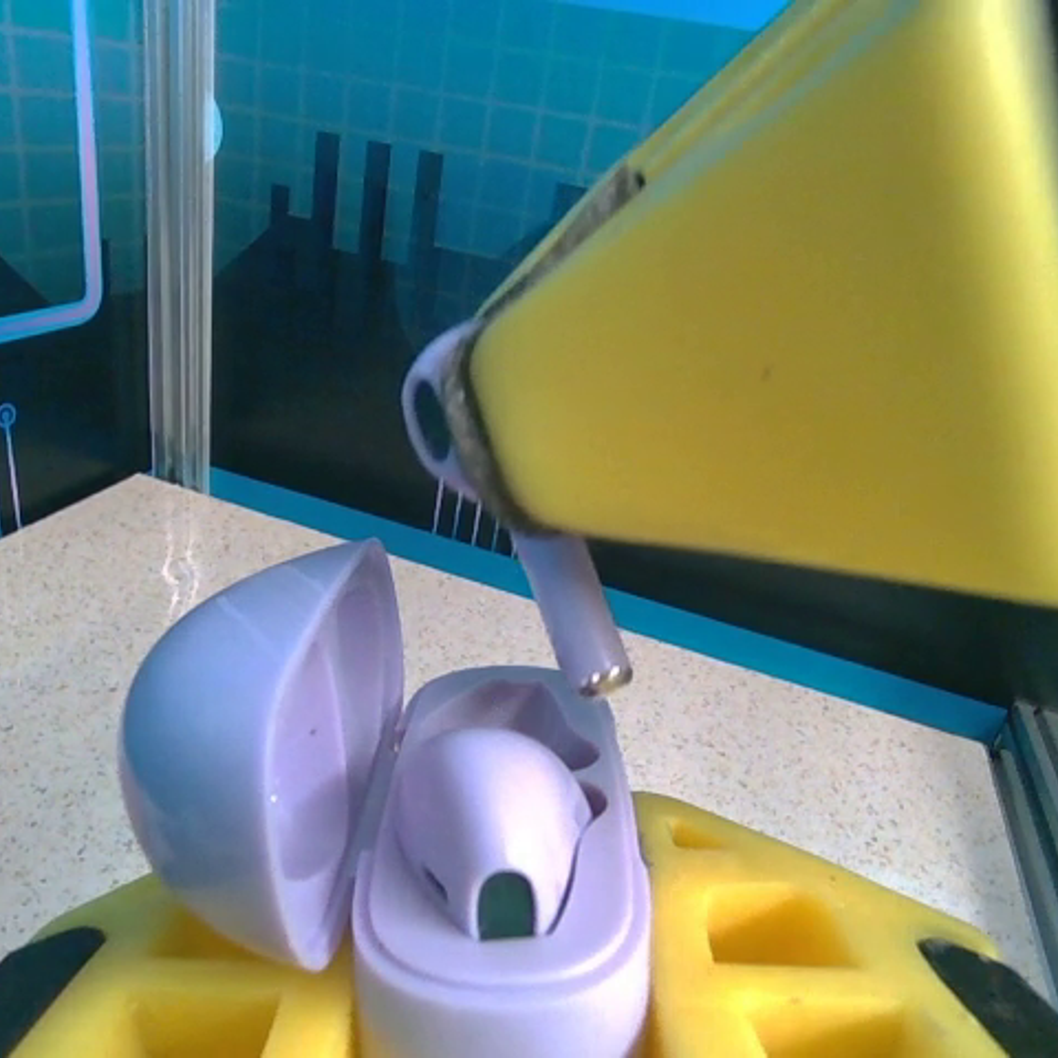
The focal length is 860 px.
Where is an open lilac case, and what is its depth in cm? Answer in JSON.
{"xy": [497, 882], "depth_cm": 5.3}
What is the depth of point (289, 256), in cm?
70.1
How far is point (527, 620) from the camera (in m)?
0.64
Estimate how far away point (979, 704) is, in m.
0.65
